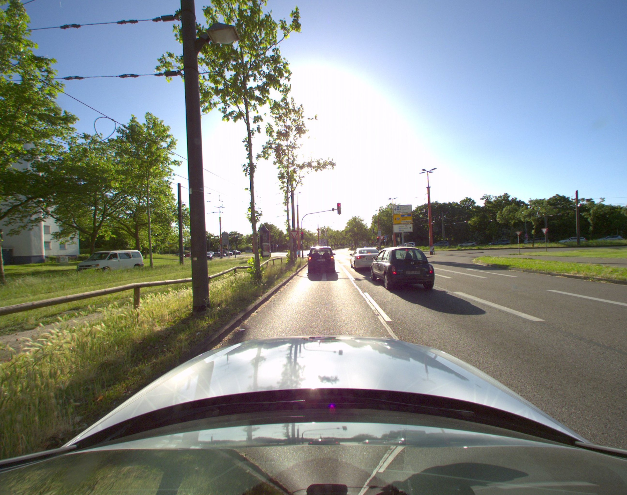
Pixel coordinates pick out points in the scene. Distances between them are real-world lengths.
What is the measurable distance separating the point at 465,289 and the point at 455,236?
242ft

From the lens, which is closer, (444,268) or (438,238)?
(444,268)

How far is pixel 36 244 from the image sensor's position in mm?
35597

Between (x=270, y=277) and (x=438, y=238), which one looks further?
(x=438, y=238)

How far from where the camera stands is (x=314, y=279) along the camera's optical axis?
11.3 m

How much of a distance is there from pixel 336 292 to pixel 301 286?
196cm

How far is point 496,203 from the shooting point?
67.2 m

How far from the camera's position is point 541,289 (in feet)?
24.6

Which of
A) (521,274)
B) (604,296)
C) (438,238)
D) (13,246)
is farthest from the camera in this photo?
(438,238)

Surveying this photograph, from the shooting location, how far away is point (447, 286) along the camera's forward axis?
341 inches

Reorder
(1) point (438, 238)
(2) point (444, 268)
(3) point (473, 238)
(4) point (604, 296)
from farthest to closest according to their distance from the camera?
(1) point (438, 238) > (3) point (473, 238) > (2) point (444, 268) > (4) point (604, 296)

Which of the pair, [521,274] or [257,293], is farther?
[521,274]

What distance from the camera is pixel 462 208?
219ft

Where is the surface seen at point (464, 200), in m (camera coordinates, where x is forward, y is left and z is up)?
(72.91, -45.49, 14.15)

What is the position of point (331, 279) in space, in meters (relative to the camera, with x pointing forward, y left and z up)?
(11.29, -0.65, -1.58)

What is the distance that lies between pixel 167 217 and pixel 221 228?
28480mm

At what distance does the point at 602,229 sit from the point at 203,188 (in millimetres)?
87149

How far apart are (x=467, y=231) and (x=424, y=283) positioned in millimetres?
74087

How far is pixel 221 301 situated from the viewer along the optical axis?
6070 millimetres

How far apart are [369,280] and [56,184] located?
30307mm

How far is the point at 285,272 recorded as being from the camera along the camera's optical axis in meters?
12.2

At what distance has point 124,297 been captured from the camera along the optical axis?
24.3 feet

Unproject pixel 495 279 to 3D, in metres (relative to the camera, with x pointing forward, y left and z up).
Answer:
(10.01, -7.58, -1.39)
